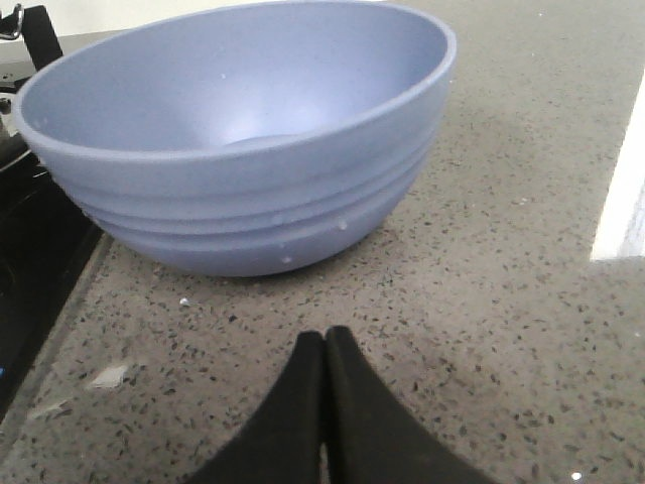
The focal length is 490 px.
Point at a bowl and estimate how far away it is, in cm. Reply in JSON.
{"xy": [238, 168], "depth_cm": 11.9}
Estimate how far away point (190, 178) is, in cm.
12.1
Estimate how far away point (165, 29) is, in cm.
22.9
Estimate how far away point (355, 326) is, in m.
0.168
